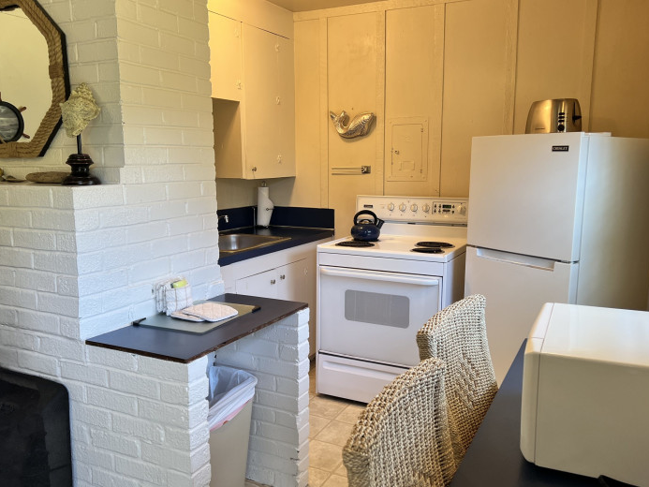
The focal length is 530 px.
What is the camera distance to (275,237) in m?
3.52

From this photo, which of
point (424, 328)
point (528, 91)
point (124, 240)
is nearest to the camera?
point (424, 328)

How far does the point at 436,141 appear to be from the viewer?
3431 mm

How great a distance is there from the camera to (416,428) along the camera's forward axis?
106 cm

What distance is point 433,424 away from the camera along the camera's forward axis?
1.14 meters

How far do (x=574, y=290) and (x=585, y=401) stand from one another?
162 cm

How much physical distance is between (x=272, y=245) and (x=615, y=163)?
185 cm

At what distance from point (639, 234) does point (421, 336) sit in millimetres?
1643

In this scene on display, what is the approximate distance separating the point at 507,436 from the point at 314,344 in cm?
250

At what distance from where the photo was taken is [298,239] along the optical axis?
3.42 m

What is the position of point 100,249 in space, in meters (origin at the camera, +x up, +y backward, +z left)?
(-0.02, -1.79, 0.75)

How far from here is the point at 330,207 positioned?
3844mm

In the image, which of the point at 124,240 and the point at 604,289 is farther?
the point at 604,289

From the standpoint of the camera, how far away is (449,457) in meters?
1.18

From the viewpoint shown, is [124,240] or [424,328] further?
[124,240]

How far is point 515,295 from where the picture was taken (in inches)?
104

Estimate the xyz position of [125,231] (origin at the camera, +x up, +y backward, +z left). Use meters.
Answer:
(0.04, -1.87, 0.70)

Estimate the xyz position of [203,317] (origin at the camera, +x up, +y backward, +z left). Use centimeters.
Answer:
(-27, -190, 43)

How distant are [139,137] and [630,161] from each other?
215cm

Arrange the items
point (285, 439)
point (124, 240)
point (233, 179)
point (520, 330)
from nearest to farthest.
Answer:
point (124, 240) < point (285, 439) < point (520, 330) < point (233, 179)

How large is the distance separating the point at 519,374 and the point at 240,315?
101 cm

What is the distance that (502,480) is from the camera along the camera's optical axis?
1.04m
